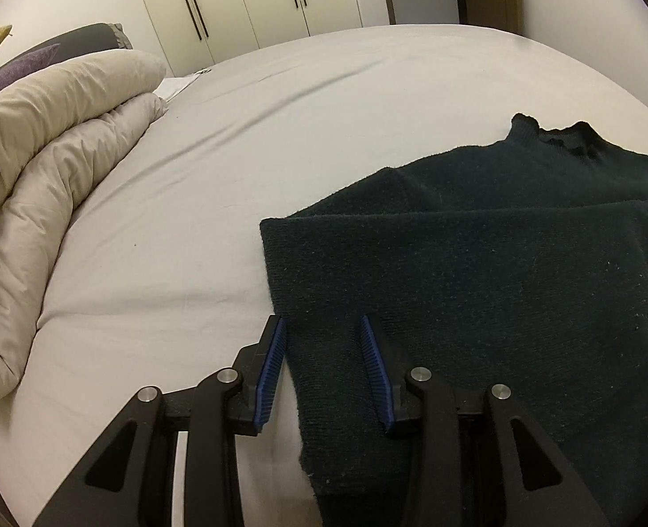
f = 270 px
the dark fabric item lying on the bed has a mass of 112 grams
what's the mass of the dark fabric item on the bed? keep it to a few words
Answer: 112 grams
Distance of the point at [450, 348] from the lens?
Answer: 3.7 inches
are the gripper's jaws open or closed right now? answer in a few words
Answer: they're open
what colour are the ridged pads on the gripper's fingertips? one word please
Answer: blue
What distance separates the dark green knit sweater at [484, 269] from the camera?
Answer: 4.2 inches
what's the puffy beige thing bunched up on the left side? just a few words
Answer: a duvet or comforter
What's the additional depth of the point at [230, 47] compared with the white bed sheet at [196, 167]?
Answer: 50.6 inches
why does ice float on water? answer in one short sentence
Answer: ice floats because it's less dense than liquid water.
